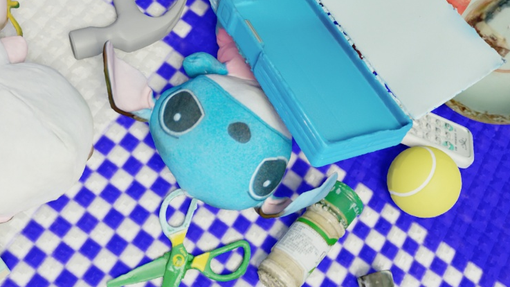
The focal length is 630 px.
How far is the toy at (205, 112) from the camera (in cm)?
55.9
